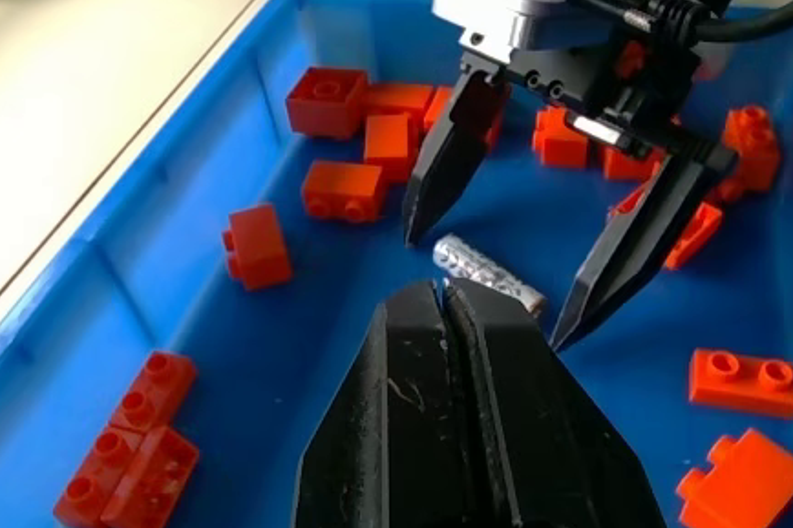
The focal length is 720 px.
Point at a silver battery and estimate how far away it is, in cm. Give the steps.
Location: (454, 254)
Endpoints: (435, 243), (540, 313)
Size in the image = √((540 − 435)² + (313 − 243)²) = 126 px
Real size ≈ 4.5 cm
Distance from the camera = focal length × real size / size in the image = 720 × 4.5 / 126 = 25.7 cm
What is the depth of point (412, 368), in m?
0.071
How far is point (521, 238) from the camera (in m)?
0.271
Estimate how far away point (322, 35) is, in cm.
32.9
